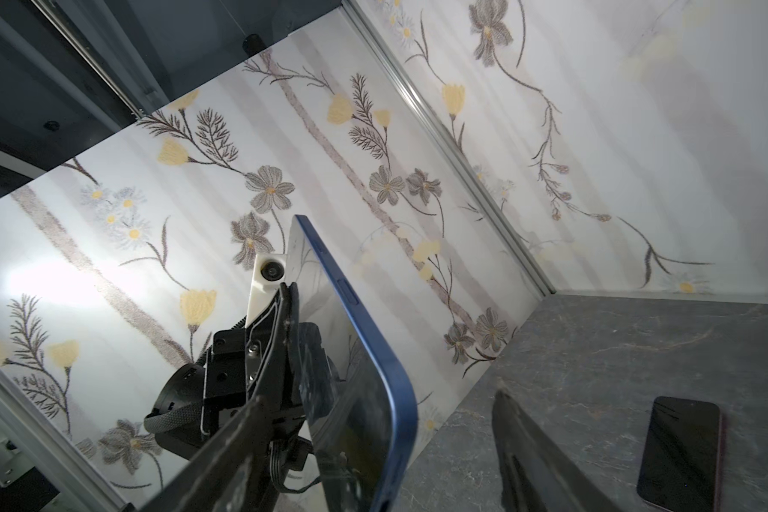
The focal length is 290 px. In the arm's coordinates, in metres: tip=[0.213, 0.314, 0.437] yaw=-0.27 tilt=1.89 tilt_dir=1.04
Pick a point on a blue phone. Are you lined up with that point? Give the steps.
Blue phone: at (354, 382)
Spot straight below the gripper: (374, 412)
Error right in the image ≈ 0.001 m
Error up in the image ≈ 0.001 m
Image right, in the arm's axes = (cos(yaw), sin(yaw)) = (cos(-0.27), sin(-0.27)) = (0.964, -0.267)
Image up, in the arm's axes = (-sin(yaw), cos(yaw)) = (0.267, 0.964)
Move = error right · image right + error up · image up = 0.001 · (0.964, -0.267) + 0.001 · (0.267, 0.964) = (0.001, 0.001) m
Target = tip + move = (0.213, 0.314) + (0.001, 0.001) = (0.214, 0.315) m
Distance to move = √(0.001² + 0.001²) = 0.001 m
Lined up (within 0.02 m)? 0.001 < 0.02, so yes
